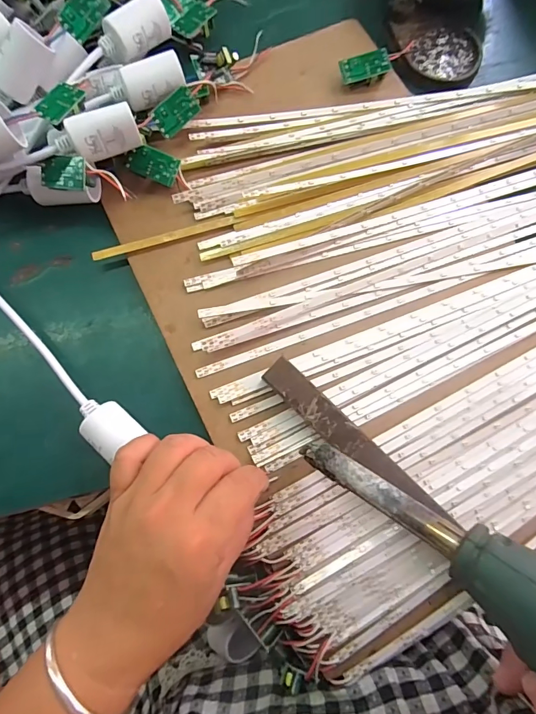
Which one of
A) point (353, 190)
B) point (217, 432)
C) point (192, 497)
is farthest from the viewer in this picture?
point (353, 190)

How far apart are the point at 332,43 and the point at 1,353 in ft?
1.19

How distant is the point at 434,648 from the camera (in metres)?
0.28

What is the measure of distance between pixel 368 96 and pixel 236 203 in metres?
0.15

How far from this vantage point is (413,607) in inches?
9.95

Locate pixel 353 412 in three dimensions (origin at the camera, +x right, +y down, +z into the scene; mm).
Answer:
(58, 38, 272)

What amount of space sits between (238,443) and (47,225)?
0.22 m

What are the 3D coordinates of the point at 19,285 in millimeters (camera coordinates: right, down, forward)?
(-182, -53, 295)

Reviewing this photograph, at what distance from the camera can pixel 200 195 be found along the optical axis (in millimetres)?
297

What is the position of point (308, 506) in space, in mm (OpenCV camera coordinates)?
(27, 98, 262)

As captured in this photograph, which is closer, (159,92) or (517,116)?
(159,92)

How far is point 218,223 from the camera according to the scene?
0.981 ft

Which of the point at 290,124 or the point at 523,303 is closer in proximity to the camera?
the point at 523,303

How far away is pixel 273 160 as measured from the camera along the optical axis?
31.1cm

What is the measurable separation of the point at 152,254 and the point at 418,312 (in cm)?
19.7

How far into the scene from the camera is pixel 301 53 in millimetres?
337

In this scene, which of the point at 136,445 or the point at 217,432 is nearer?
the point at 136,445

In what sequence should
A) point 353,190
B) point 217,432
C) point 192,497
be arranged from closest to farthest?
point 192,497 → point 217,432 → point 353,190

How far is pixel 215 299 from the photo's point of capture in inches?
11.32

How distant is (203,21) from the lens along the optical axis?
12.84 inches

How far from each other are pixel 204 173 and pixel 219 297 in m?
0.10

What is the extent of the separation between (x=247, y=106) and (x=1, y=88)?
0.17m

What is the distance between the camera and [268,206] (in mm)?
299
